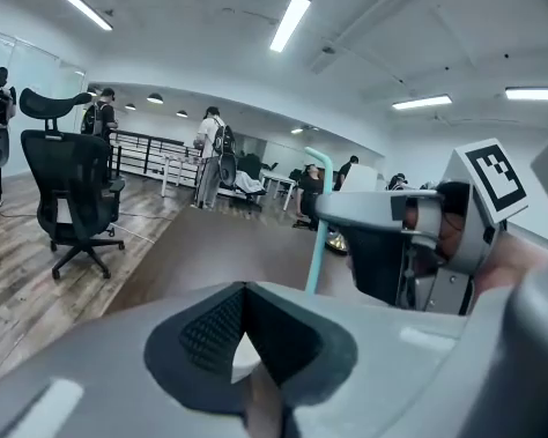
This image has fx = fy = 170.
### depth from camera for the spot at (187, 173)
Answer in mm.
3513 mm

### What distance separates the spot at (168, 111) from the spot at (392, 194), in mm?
5680 mm

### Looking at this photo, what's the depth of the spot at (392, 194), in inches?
4.9 in

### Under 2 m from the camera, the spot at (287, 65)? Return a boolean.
False

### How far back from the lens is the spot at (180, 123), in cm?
406.0 cm

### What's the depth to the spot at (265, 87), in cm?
296.6 cm

